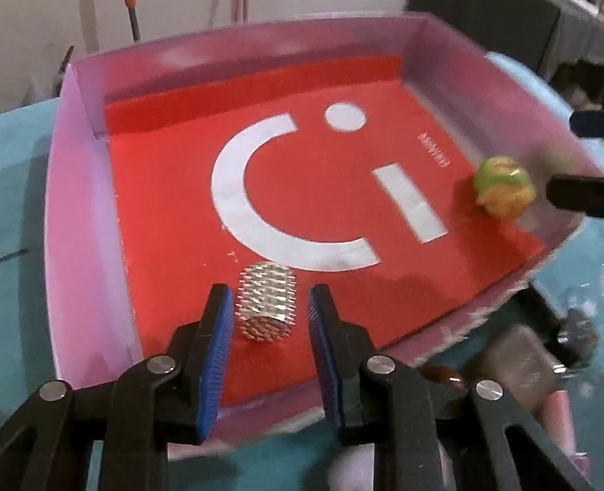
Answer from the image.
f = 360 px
Prompt: Locate the studded silver cylinder and estimate the distance from the camera (centimeters). Return JSON.
Response: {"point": [267, 302], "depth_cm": 15.3}

Prompt: Which one is less deep in the scene, pixel 448,254 or pixel 262,460? Return JSON.
Response: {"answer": "pixel 262,460"}

Prompt: How far does the camera sit from the pink box at 78,205 in centimeters? Return JSON.
Response: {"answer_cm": 15.3}

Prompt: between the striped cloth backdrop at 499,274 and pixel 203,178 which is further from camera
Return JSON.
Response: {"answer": null}

